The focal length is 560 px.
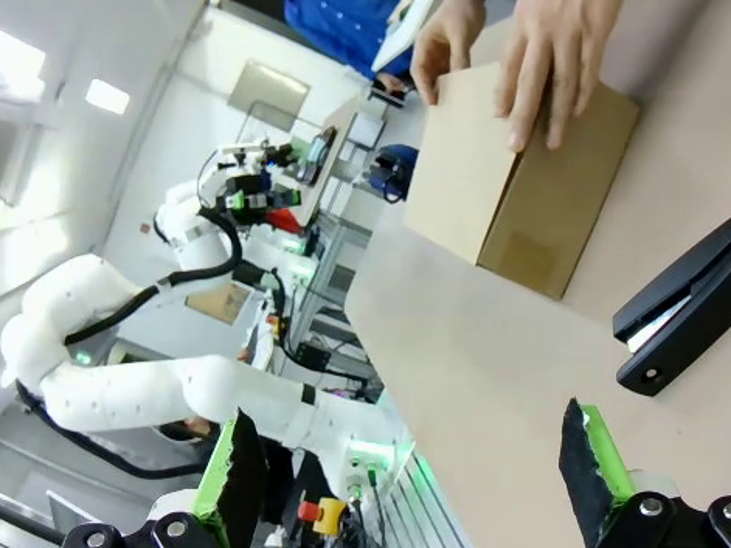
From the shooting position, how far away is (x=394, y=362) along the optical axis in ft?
2.536

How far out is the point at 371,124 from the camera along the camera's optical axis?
595.0 centimetres

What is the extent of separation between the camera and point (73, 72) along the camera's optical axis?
10.715ft

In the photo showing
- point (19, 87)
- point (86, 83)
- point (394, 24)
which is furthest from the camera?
point (86, 83)

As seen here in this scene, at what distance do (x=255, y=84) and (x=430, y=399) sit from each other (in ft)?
19.673

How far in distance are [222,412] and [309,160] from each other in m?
1.775

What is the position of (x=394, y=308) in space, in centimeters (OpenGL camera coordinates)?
(4.5, -5.2, -86.1)

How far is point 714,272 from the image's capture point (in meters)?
0.268

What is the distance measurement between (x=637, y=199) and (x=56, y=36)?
3396 mm

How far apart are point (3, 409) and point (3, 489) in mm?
914

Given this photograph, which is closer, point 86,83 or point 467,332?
point 467,332

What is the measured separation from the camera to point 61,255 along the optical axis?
4.574 m

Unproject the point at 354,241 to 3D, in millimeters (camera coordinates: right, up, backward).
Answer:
(-48, 143, -2483)

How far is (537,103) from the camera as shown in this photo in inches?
15.33

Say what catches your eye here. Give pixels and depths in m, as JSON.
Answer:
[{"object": "box", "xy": [517, 173], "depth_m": 0.431}]

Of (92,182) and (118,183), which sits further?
(118,183)

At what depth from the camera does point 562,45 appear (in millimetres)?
365

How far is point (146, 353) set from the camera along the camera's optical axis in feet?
20.838
